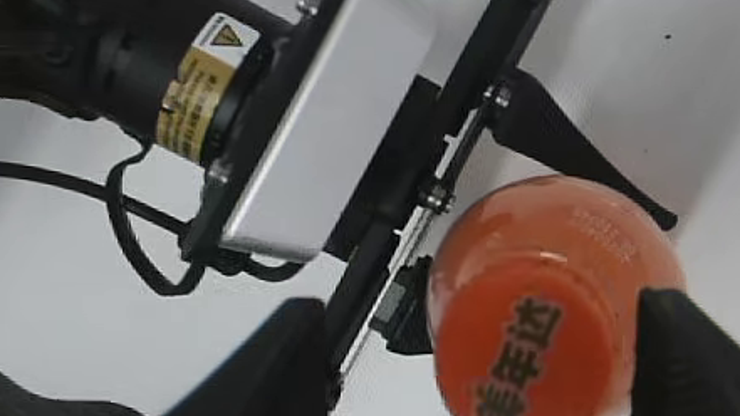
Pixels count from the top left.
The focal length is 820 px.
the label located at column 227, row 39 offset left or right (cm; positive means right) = -8
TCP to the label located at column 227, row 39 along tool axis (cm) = 15
